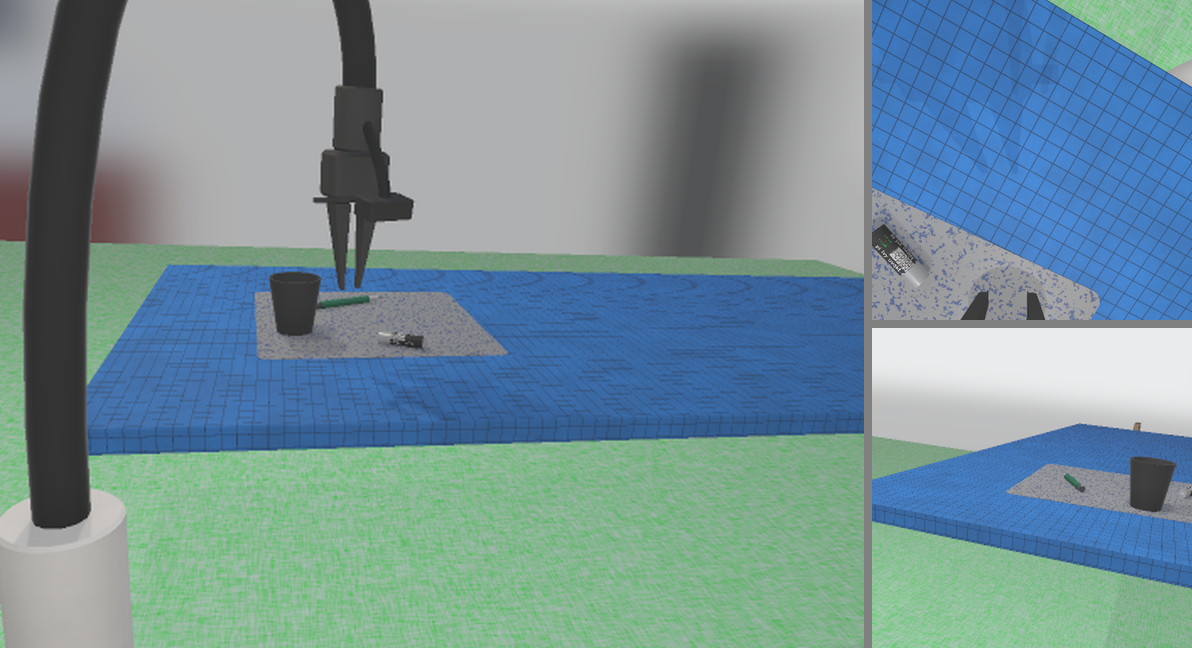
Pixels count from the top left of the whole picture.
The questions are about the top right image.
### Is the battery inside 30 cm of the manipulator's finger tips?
Yes

